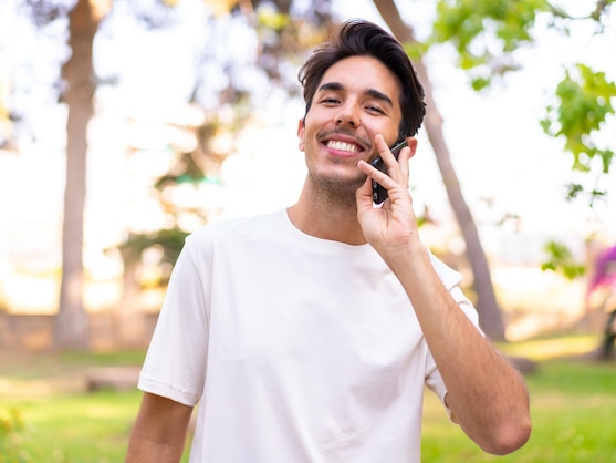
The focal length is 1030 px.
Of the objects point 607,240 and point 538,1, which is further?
point 607,240

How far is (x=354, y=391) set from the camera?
248 centimetres

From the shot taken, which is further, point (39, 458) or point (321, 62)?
point (39, 458)

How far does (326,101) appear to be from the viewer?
2.84 m

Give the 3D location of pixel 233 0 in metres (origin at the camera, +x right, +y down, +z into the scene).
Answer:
(-1.24, -3.85, 17.18)

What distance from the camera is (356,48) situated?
9.40 ft

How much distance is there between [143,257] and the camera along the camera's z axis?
1789 centimetres

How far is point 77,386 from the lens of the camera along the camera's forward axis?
13.4m

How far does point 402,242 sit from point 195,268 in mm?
525

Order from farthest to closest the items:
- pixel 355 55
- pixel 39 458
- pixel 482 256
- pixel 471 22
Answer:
pixel 482 256, pixel 39 458, pixel 471 22, pixel 355 55

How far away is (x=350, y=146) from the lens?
275cm

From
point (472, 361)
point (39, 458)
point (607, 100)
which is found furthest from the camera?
point (39, 458)

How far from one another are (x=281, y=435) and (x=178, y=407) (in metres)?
0.32

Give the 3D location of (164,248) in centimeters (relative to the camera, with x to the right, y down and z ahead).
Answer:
(-238, 28, 1700)

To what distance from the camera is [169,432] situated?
2603 millimetres

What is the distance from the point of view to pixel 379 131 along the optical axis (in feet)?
9.23

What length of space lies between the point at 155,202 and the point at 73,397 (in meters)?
9.33

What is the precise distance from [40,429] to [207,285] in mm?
7322

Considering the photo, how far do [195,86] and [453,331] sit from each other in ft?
59.7

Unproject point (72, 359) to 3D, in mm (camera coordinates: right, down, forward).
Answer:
(-3880, 2104, 16930)

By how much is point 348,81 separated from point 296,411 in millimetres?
941

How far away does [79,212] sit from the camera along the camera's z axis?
18.6 m
